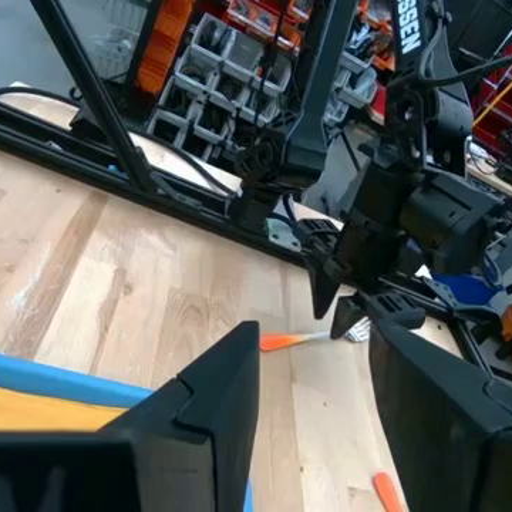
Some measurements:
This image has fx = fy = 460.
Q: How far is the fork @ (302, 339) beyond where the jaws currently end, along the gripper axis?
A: 14.3in
